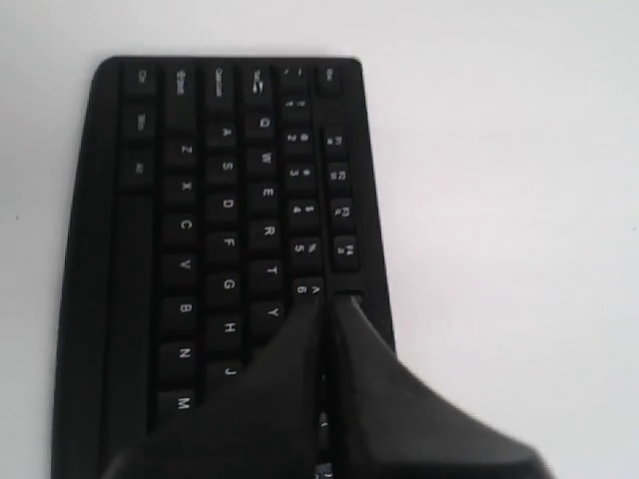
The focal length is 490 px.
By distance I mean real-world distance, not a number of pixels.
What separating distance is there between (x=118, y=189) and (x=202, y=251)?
0.050 m

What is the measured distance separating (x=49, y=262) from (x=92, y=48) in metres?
0.120

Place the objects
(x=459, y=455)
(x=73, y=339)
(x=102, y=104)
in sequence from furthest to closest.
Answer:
(x=102, y=104)
(x=73, y=339)
(x=459, y=455)

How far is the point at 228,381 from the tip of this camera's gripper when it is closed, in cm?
10.3

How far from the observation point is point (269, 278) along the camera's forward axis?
0.734ft

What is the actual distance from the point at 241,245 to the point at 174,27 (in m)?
0.141

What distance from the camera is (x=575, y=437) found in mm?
247

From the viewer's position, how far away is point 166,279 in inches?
8.57

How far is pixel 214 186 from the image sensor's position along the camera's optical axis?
0.773 ft

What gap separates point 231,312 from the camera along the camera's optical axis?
0.716ft

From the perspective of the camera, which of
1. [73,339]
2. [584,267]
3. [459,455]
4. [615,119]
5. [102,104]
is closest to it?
[459,455]

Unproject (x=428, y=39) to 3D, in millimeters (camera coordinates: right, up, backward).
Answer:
(68, 111, -306)

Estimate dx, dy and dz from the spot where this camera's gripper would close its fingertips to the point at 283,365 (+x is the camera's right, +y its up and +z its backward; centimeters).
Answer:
(-0.8, 1.0, 3.9)

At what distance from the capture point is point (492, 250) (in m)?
0.270

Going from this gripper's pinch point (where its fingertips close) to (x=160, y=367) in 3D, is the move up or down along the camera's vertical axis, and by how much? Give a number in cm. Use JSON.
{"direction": "down", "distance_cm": 2.8}

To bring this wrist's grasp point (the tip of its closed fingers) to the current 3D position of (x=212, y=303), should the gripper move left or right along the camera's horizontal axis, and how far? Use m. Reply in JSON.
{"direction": "left", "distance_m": 0.049}

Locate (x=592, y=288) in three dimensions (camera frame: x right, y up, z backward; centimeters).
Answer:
(15.0, -3.8, -27.3)

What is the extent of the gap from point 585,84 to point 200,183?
0.814ft

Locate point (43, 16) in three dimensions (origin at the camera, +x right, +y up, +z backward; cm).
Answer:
(-15.1, 11.1, -27.3)

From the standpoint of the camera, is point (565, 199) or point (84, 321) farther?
point (565, 199)

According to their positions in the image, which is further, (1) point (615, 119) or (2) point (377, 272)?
(1) point (615, 119)

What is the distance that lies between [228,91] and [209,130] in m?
0.024

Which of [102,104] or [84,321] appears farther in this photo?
[102,104]

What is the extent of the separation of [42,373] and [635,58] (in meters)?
0.389

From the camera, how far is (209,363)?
209 millimetres

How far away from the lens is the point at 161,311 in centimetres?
21.3

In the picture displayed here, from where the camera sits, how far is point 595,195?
29.1 cm
